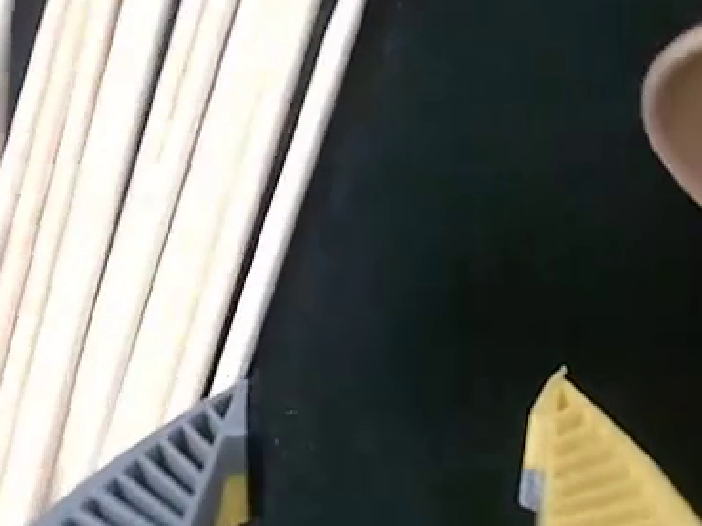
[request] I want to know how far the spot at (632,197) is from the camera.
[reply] 162 millimeters.
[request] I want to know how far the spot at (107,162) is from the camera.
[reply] 183 millimeters.
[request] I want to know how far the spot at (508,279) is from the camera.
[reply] 164 millimeters.
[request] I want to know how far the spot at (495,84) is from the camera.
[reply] 171 millimeters.
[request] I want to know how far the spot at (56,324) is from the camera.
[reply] 180 millimeters.
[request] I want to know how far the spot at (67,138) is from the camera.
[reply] 187 millimeters.
